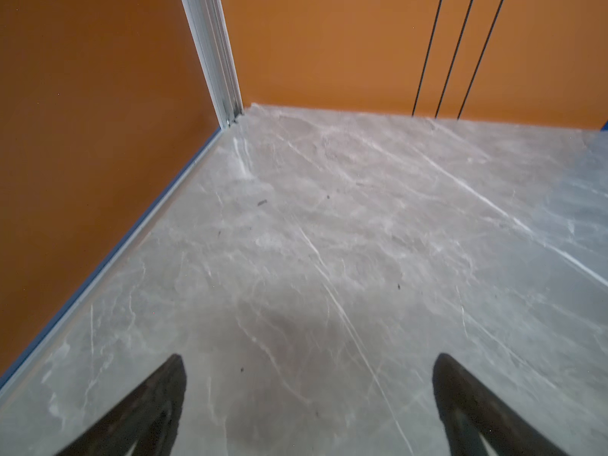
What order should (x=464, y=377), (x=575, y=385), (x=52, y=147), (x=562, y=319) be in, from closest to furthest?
(x=464, y=377)
(x=575, y=385)
(x=562, y=319)
(x=52, y=147)

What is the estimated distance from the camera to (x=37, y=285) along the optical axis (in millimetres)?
254

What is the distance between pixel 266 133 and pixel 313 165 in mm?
112

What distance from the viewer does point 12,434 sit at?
0.581ft

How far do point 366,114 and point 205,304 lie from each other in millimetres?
364

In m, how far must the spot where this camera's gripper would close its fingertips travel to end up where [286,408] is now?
0.103

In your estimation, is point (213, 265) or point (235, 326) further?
point (213, 265)

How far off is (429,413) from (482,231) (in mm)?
173

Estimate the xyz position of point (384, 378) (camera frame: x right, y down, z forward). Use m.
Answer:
(0.057, 0.099, 0.181)

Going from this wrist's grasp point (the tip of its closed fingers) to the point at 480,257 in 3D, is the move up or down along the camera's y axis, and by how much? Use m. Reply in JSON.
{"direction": "up", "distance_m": 0.023}

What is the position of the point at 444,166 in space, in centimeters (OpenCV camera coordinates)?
(18.2, -7.4, 32.4)

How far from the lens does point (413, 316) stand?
0.207 m

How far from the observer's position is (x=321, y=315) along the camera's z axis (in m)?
0.213

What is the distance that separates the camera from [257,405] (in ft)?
0.580

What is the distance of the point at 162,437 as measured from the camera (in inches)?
3.26

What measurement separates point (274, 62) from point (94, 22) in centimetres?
24.8

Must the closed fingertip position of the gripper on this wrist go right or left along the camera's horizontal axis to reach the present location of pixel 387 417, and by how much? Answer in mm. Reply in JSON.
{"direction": "right", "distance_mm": 53}

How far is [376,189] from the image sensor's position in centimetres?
30.6

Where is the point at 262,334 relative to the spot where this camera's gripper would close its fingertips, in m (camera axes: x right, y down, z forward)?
(-0.035, 0.030, 0.111)

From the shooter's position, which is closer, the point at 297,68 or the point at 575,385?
the point at 575,385

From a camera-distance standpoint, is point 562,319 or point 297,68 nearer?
point 562,319

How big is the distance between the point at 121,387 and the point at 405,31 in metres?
0.496

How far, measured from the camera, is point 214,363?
0.643ft

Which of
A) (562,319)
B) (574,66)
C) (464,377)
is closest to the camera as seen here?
(464,377)

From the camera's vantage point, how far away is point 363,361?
189 millimetres

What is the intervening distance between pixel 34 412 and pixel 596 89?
2.278 ft

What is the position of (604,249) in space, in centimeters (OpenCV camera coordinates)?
(28.3, 1.9, 23.3)
